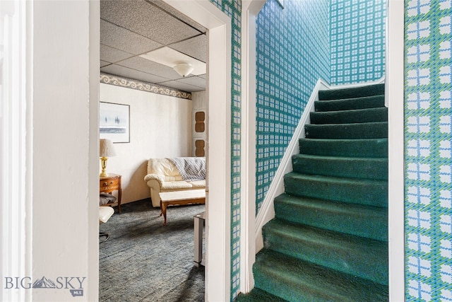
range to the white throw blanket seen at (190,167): 16.3 ft
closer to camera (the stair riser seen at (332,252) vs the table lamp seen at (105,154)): The stair riser
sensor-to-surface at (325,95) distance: 11.0 ft
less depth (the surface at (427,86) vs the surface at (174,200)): The surface at (427,86)
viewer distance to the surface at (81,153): 3.6 ft
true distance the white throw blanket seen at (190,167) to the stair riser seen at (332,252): 10.7 ft
